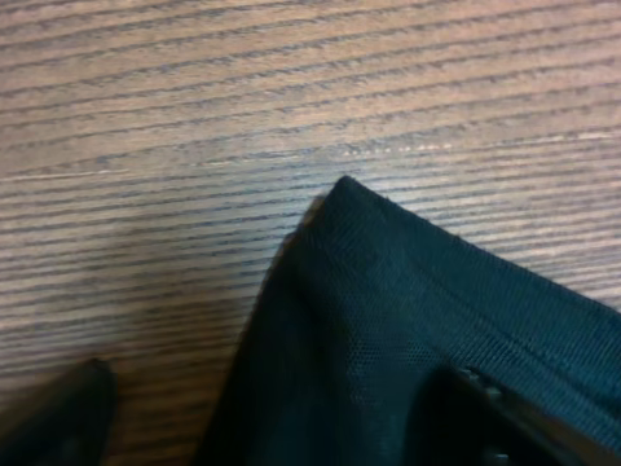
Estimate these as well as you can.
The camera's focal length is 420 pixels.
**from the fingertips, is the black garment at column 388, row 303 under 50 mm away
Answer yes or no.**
yes

